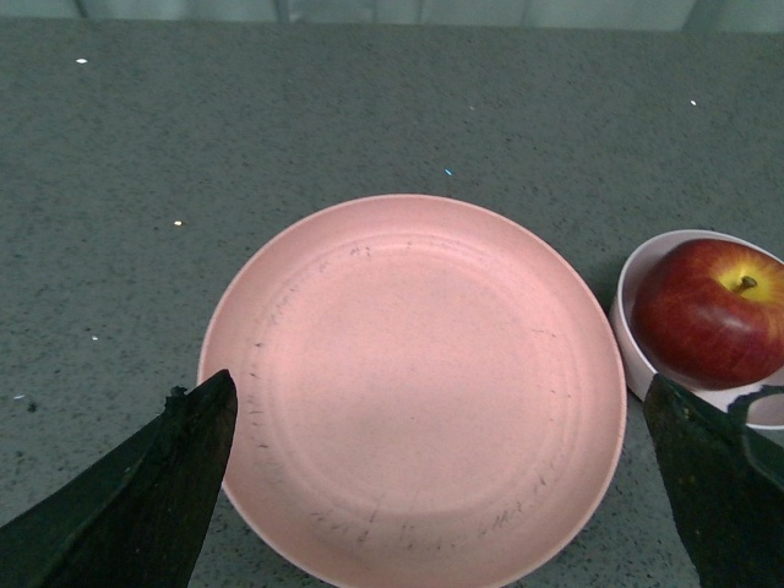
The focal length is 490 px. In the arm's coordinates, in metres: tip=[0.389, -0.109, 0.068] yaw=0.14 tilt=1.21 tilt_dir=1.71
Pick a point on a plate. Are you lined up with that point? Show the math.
Plate: at (423, 360)
Spot straight below the gripper: (401, 559)
Error right in the picture: about 0.012 m
Error up in the picture: about 0.102 m
Picture right, in the arm's axes = (cos(yaw), sin(yaw)) = (cos(0.14), sin(0.14)) = (0.990, 0.140)
Picture up, in the arm's axes = (-sin(yaw), cos(yaw)) = (-0.140, 0.990)
Move = error right * picture right + error up * picture up = 0.012 * (0.990, 0.140) + 0.102 * (-0.140, 0.990) = (-0.002, 0.103) m
Goal = tip + move = (0.389, -0.109) + (-0.002, 0.103) = (0.387, -0.006) m
Distance to move = sqrt((-0.002)^2 + 0.103^2) = 0.103 m
Lined up (within 0.02 m)? 0.103 >= 0.02, so no
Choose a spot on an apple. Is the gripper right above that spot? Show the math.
Apple: at (708, 300)
Spot straight below the gripper: (401, 559)
Error right in the picture: about 0.148 m
Error up in the picture: about 0.101 m
Picture right, in the arm's axes = (cos(yaw), sin(yaw)) = (cos(0.14), sin(0.14)) = (0.990, 0.140)
Picture up, in the arm's axes = (-sin(yaw), cos(yaw)) = (-0.140, 0.990)
Move = error right * picture right + error up * picture up = 0.148 * (0.990, 0.140) + 0.101 * (-0.140, 0.990) = (0.132, 0.121) m
Goal = tip + move = (0.389, -0.109) + (0.132, 0.121) = (0.521, 0.012) m
Distance to move = sqrt(0.132^2 + 0.121^2) = 0.179 m
Lined up (within 0.02 m)? 0.179 >= 0.02, so no
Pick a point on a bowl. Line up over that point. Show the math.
Bowl: at (766, 413)
Spot straight below the gripper: (401, 559)
Error right in the picture: about 0.190 m
Error up in the picture: about 0.066 m
Picture right, in the arm's axes = (cos(yaw), sin(yaw)) = (cos(0.14), sin(0.14)) = (0.990, 0.140)
Picture up, in the arm's axes = (-sin(yaw), cos(yaw)) = (-0.140, 0.990)
Move = error right * picture right + error up * picture up = 0.190 * (0.990, 0.140) + 0.066 * (-0.140, 0.990) = (0.179, 0.092) m
Goal = tip + move = (0.389, -0.109) + (0.179, 0.092) = (0.568, -0.017) m
Distance to move = sqrt(0.179^2 + 0.092^2) = 0.201 m
Lined up to begin with (within 0.02 m)? 0.201 >= 0.02, so no
